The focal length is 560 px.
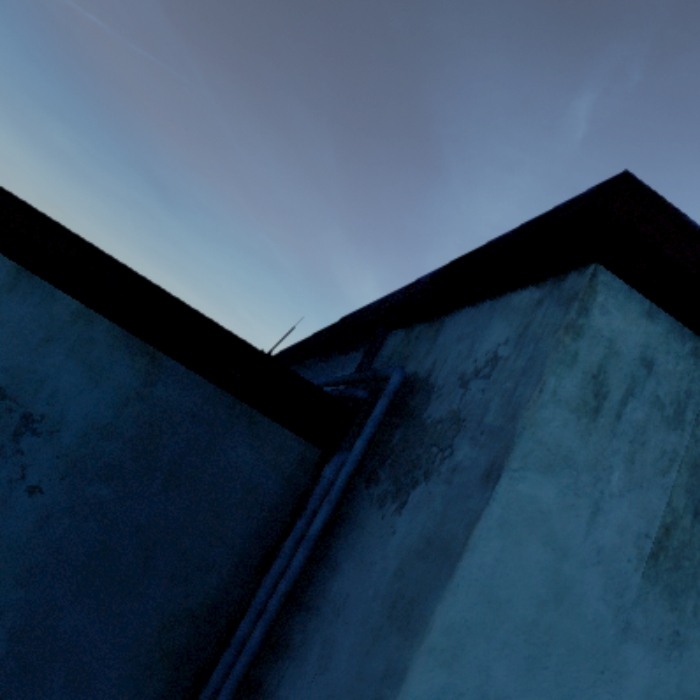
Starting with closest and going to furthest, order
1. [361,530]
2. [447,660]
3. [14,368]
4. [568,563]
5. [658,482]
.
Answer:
[447,660]
[568,563]
[658,482]
[361,530]
[14,368]

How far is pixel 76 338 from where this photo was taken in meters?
2.72

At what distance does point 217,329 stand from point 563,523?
186cm

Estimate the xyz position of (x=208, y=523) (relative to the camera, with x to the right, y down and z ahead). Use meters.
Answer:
(-0.69, 0.83, 2.83)

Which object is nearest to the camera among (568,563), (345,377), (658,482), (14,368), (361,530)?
(568,563)

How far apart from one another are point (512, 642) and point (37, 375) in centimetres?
229

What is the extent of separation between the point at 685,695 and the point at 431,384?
3.92ft

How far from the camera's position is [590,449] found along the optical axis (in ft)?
5.27

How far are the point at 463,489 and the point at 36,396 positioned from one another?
2.06 m

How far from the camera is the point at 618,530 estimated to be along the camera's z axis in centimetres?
161

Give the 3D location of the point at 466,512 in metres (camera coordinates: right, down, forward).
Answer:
(0.32, 0.43, 1.57)

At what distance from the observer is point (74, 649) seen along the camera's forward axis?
2.63 metres

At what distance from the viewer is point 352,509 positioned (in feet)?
7.62

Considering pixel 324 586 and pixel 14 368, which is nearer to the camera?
pixel 324 586

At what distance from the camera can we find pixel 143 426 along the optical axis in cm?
278

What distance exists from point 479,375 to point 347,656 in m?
0.95

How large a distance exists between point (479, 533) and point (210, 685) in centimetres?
140

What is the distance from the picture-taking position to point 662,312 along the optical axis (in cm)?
173

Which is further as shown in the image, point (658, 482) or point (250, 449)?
point (250, 449)

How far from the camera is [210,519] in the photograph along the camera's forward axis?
2834 millimetres

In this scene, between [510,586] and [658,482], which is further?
[658,482]

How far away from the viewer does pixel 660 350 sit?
171 cm

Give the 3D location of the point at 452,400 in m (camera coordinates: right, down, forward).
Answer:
(0.37, 0.17, 2.05)
